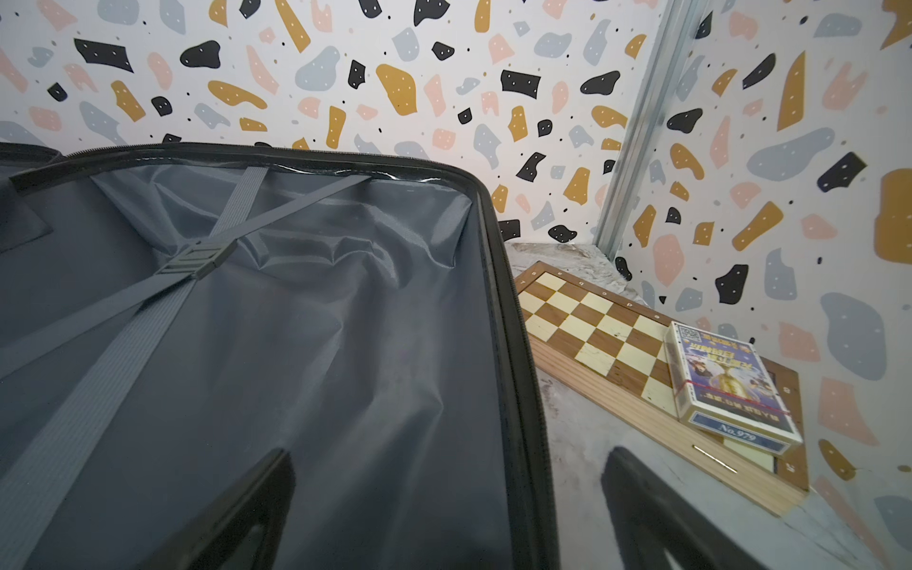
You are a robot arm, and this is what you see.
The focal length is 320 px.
the wooden chessboard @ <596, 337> side-to-side offset from the fingertips	Right 125 millimeters.
forward distance from the fingertips along the approach axis to the wooden chessboard	166 millimeters.
lens-to-small printed box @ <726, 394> distance	213 millimeters.
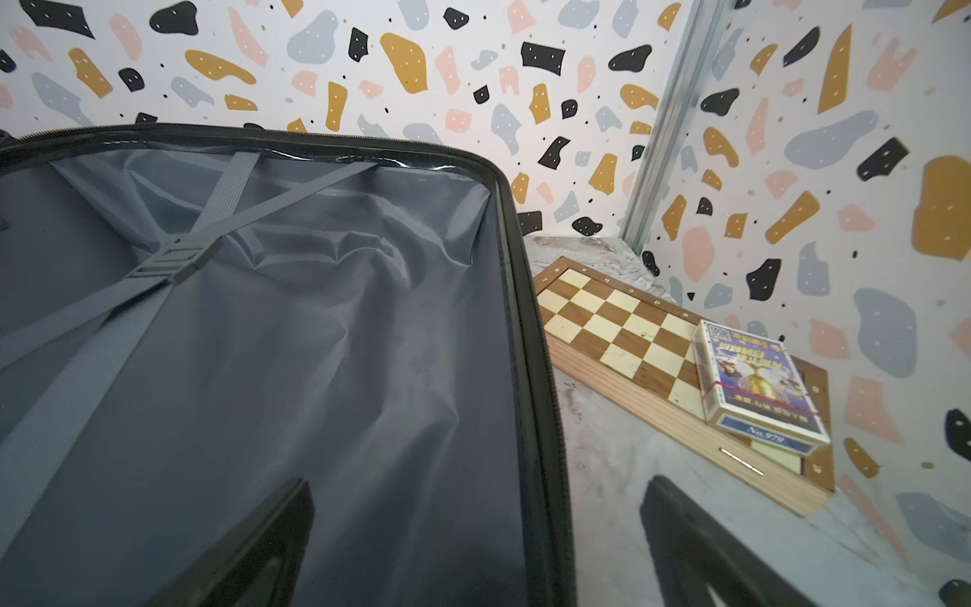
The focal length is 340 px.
the small printed box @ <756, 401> side-to-side offset from the fingertips	Right 174 millimeters.
forward distance from the fingertips along the approach axis to the wooden chessboard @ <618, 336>	176 millimeters.
lens-to-small printed box distance	214 millimeters.
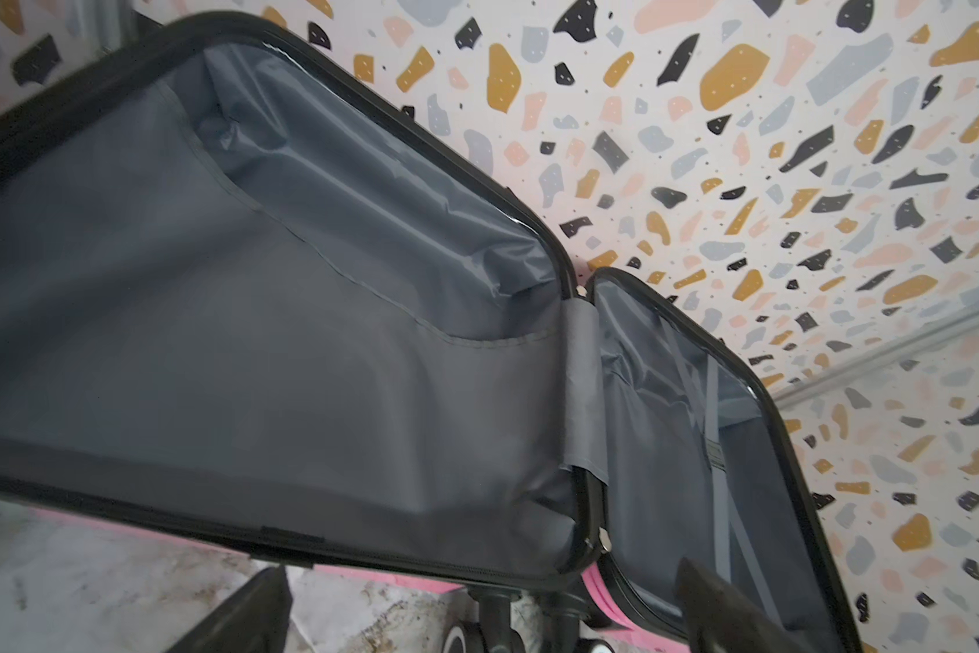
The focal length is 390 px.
the black wheel @ <463, 647> side-to-side offset from the fingertips	Left 16 millimeters.
forward distance from the fingertips along the approach axis to the black wheel @ <463, 647>	109 millimeters.
